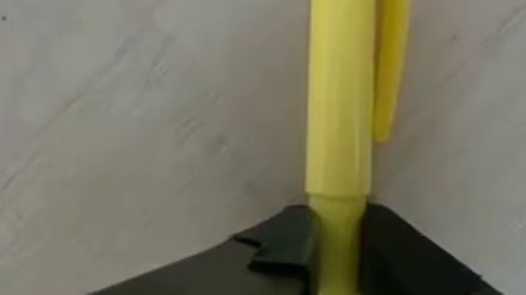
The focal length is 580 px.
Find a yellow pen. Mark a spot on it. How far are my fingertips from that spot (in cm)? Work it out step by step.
Where the fingertips would meet: pixel (313, 234), depth ≈ 11.0 cm
Yellow pen: pixel (342, 38), depth ≈ 10.0 cm
Forward = object depth − fingertip depth = 10.0 − 11.0 = -1.0 cm
Right of the fingertips ≈ 0.4 cm
Down from the fingertips ≈ -3.5 cm
Straight-line distance = √(forward² + right² + down²) = √((-1.0)² + 0.4² + (-3.5)²) = 3.7 cm
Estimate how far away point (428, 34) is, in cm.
10.3
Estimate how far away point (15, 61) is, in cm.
10.5
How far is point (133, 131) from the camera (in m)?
0.11
